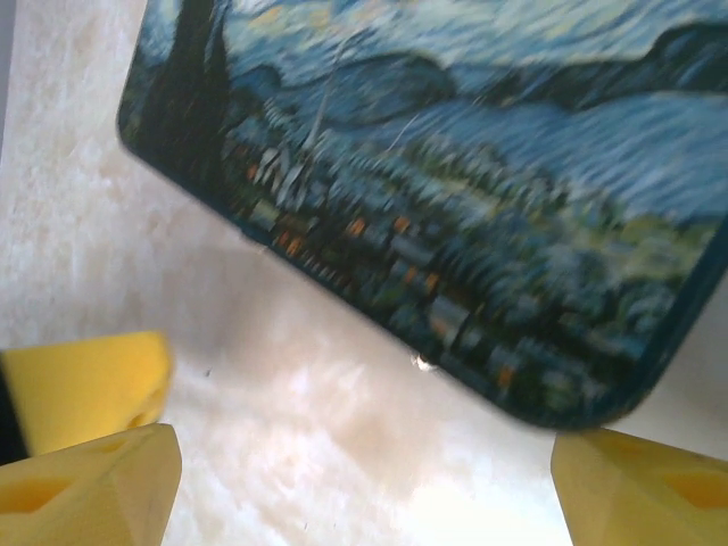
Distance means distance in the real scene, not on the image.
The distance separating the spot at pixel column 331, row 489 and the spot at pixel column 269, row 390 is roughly 0.05 meters.
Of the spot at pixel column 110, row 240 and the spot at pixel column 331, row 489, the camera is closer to the spot at pixel column 331, row 489.
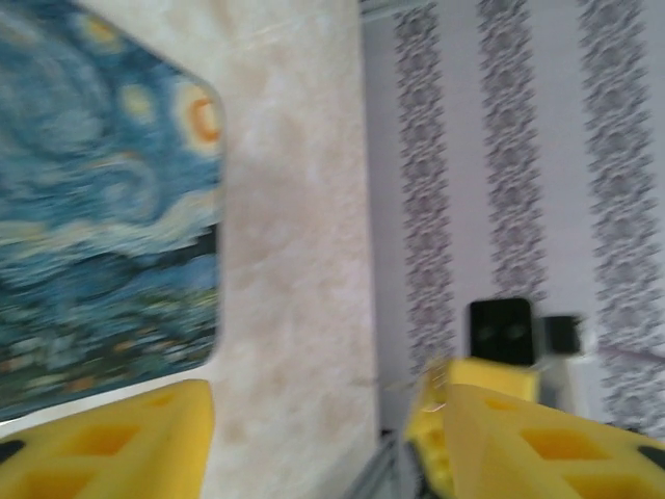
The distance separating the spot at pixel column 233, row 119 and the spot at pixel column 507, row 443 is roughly 0.32 meters.
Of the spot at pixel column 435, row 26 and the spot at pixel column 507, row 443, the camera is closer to the spot at pixel column 507, row 443.
